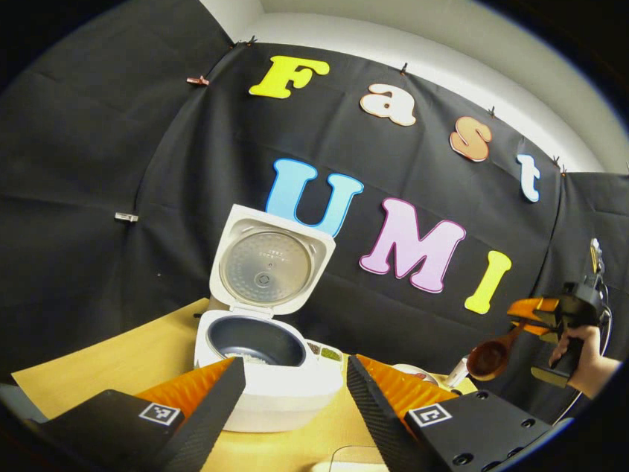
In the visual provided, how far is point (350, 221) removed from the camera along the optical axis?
83.4 cm

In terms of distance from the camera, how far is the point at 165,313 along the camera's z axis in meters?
0.835

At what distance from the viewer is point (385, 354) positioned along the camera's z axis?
2.656 feet

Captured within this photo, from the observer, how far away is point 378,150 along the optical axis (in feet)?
2.702

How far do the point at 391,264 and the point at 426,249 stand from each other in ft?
0.486

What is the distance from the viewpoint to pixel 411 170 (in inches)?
32.23

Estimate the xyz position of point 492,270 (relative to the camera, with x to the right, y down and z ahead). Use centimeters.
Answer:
(76.7, 14.9, 79.7)

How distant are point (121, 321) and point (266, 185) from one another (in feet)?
3.090

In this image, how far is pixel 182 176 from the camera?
820mm

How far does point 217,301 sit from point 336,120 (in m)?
0.827

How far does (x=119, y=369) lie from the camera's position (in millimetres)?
279

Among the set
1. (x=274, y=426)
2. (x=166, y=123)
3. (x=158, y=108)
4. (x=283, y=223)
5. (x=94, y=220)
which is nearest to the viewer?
(x=274, y=426)

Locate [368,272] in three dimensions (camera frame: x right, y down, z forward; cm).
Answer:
(19.6, 14.7, 82.8)

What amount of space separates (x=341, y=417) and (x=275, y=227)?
1.655 ft

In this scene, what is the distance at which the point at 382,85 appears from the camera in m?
0.811

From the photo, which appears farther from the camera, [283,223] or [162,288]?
[162,288]

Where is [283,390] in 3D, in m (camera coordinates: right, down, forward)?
(-0.036, 0.233, 0.252)

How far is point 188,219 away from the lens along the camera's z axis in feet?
2.742

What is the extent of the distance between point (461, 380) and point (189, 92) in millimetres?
1658

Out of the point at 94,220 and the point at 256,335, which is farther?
the point at 94,220

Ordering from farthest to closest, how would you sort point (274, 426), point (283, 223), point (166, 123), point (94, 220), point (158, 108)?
point (166, 123)
point (158, 108)
point (94, 220)
point (283, 223)
point (274, 426)

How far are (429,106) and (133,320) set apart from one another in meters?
1.692

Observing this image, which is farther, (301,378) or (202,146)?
(202,146)
